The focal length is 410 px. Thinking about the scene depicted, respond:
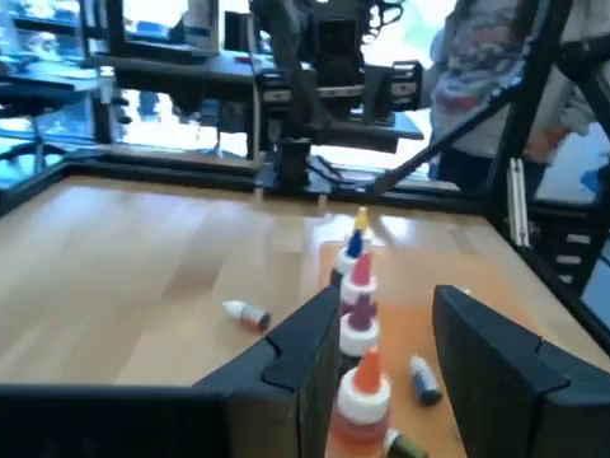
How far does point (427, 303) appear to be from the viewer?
18.25 inches

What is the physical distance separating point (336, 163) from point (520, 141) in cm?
35.5

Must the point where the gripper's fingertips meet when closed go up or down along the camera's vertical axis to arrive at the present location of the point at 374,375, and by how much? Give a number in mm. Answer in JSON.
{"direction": "down", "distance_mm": 58}

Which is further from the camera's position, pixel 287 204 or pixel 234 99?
pixel 234 99

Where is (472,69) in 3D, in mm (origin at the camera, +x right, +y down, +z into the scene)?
(474, -452, 1132)

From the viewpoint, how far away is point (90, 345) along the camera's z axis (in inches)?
14.19

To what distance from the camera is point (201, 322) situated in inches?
15.77

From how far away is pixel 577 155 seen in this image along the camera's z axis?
114.56 inches

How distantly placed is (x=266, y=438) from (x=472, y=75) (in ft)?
4.165

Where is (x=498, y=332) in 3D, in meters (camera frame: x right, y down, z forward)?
(0.036, 0.019, 0.073)

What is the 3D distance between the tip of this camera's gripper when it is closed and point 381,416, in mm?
138

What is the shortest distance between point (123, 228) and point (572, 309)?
0.578 m

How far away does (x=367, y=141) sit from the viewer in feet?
3.153

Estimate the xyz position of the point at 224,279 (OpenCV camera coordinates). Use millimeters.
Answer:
(-89, 56, 470)

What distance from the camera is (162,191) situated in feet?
2.229

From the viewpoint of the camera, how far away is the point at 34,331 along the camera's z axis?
36.9 cm

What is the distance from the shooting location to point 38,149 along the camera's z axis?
282.1cm

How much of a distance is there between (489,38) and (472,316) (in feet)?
4.005

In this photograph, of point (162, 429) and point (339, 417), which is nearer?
point (162, 429)

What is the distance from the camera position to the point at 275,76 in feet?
1.491

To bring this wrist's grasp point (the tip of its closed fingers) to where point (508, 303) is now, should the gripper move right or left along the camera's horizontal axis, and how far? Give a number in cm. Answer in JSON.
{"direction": "right", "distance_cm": 22.9}

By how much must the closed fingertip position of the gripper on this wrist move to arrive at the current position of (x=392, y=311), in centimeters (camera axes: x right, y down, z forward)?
(7.7, 7.0, 33.7)

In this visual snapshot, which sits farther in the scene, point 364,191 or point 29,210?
point 364,191

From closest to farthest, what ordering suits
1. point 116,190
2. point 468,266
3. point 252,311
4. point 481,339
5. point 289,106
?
point 481,339 < point 252,311 < point 289,106 < point 468,266 < point 116,190

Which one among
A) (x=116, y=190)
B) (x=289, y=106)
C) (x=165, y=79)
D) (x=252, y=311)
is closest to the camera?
(x=252, y=311)

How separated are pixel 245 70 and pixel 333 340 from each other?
1.008m

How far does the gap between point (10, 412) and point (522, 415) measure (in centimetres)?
6.2
